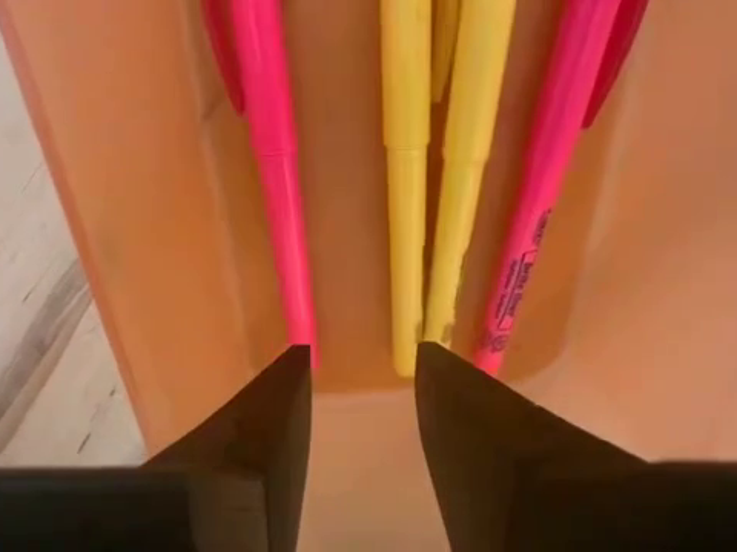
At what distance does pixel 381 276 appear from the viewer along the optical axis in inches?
6.16

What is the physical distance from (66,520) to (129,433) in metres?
0.167

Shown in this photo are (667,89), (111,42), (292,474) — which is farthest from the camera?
(667,89)

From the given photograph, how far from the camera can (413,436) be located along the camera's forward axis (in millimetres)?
194

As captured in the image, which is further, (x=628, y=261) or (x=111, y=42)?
(x=628, y=261)

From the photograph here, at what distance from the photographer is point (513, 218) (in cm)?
14.0

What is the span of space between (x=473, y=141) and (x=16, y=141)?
0.388 feet

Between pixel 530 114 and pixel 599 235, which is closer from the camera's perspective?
pixel 530 114

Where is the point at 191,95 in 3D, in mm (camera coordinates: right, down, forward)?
(-45, -46, 123)

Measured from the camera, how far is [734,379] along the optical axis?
195 mm

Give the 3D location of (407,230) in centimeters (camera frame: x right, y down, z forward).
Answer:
(1.0, -1.2, 13.6)

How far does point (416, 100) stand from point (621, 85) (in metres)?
0.057

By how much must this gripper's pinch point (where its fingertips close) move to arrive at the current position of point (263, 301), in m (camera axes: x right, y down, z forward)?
(-0.033, -0.011, 0.047)

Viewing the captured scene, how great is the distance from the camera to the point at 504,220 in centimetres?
14.8

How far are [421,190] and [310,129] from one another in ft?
0.109

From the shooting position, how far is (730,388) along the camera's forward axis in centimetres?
19.7

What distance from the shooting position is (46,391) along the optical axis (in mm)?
166

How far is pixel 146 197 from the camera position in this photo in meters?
0.135

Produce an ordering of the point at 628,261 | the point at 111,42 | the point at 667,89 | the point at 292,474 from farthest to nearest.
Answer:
the point at 628,261 → the point at 667,89 → the point at 111,42 → the point at 292,474

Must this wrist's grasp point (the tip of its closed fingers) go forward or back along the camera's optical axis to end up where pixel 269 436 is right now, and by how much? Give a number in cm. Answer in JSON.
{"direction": "back", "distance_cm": 4.6}

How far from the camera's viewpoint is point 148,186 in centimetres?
13.4

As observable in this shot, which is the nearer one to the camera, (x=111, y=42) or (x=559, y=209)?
(x=111, y=42)

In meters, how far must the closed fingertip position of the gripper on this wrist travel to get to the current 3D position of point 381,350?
0.062

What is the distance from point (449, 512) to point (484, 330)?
0.080m

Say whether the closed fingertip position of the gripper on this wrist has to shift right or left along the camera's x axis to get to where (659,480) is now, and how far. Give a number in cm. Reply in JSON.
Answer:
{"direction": "right", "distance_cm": 2.4}

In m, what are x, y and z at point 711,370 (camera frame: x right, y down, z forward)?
(0.123, 0.034, 0.191)

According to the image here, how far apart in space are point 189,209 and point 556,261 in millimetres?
111
